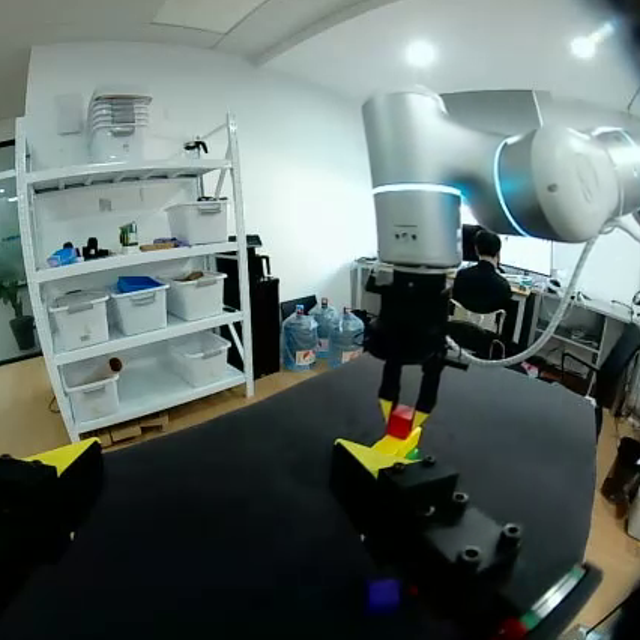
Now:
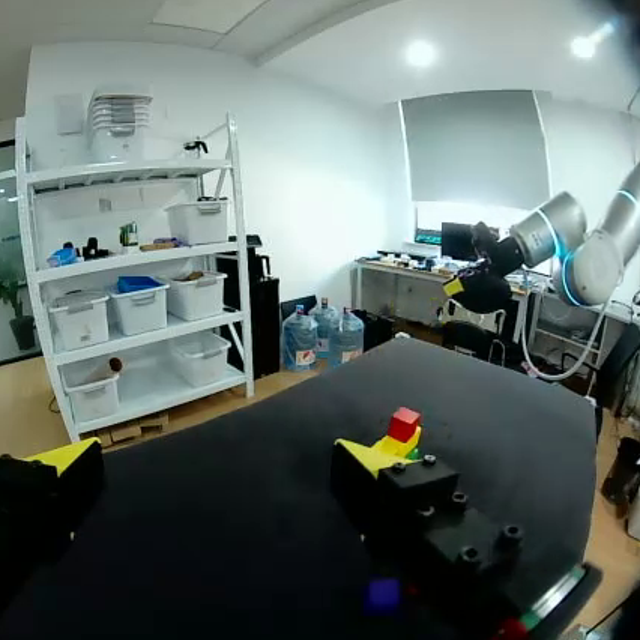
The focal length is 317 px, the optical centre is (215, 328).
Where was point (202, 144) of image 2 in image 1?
[201, 144]
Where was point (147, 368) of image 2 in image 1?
[147, 368]
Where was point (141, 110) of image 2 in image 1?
[141, 110]
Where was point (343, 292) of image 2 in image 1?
[343, 292]
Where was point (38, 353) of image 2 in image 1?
[38, 353]
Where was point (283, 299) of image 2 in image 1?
[283, 299]
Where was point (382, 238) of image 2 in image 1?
hidden
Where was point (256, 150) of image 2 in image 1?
[256, 150]
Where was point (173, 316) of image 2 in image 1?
[173, 316]
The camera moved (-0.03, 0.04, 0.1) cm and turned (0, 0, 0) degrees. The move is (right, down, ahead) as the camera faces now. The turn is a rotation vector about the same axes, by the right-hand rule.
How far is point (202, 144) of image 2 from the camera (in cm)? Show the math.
Match in image 1: (201, 144)
Lens distortion: too large to triangulate
Depth ≈ 149.0 cm
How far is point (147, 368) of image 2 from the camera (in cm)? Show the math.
Match in image 1: (147, 368)
Lens distortion: small
With the camera's turn undone = (147, 368) rotated by (0, 0, 0) degrees = (147, 368)
Parallax in x = 147 − 147 = 0 px, too small to triangulate
Depth ≈ 214.1 cm
